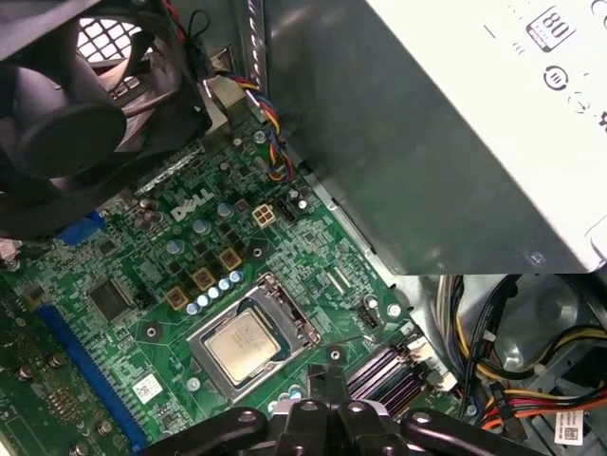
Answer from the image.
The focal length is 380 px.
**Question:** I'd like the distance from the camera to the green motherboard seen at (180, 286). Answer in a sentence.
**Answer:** That's 8.6 inches.

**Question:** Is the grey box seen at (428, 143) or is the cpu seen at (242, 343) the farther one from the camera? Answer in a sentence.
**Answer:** The cpu sits farther back.

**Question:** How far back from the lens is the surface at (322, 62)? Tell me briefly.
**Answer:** 5.2 inches from the camera.

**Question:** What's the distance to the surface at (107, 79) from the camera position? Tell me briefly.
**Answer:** Roughly 5.3 inches from the viewpoint.

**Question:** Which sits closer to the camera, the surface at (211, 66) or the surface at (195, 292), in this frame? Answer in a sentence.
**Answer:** The closer one is the surface at (211, 66).

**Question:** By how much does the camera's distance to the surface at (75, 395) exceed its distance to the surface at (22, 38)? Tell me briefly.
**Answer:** Estimated 3.9 inches.

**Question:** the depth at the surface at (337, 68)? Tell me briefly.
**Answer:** Roughly 5.0 inches.

